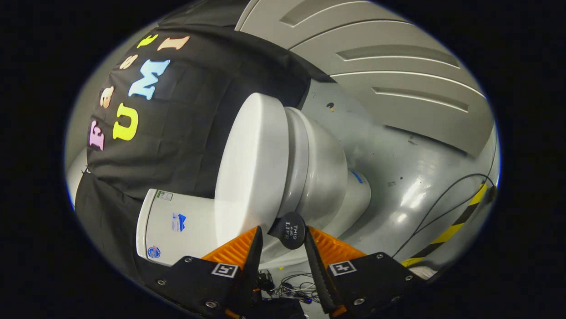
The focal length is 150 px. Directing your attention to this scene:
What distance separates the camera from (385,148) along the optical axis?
1.501ft

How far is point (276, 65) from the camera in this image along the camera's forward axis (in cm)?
86.2

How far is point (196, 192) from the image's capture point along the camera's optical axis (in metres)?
1.04

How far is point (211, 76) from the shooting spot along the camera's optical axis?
2.458 feet

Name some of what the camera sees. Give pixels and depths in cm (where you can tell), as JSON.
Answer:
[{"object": "tank", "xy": [175, 224], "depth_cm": 33.1}, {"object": "grey floor", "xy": [398, 156], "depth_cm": 40.8}, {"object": "toilet", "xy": [307, 169]}, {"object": "lid", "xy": [253, 165]}]

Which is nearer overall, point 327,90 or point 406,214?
point 406,214

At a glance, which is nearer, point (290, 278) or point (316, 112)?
point (290, 278)

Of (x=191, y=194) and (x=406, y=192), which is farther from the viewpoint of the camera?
(x=191, y=194)

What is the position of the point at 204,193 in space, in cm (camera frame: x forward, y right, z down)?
(107.8, -64.9, 31.6)

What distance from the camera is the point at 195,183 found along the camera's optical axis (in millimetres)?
1019

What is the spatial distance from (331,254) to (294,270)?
2.336ft

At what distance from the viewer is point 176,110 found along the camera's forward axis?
76.2cm

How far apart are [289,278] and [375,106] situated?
2.993ft

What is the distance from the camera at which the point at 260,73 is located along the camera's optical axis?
851mm

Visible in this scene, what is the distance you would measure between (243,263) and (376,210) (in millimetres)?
505

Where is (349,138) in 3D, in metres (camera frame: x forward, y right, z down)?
(0.603, 0.289, -0.107)

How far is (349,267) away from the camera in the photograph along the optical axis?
0.184ft

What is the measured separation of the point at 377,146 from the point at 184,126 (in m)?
1.10
